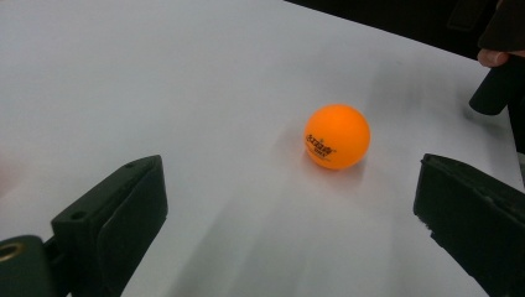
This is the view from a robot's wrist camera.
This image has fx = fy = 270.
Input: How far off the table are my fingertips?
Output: About 0.045 meters.
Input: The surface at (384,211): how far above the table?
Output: About 0.000 meters.
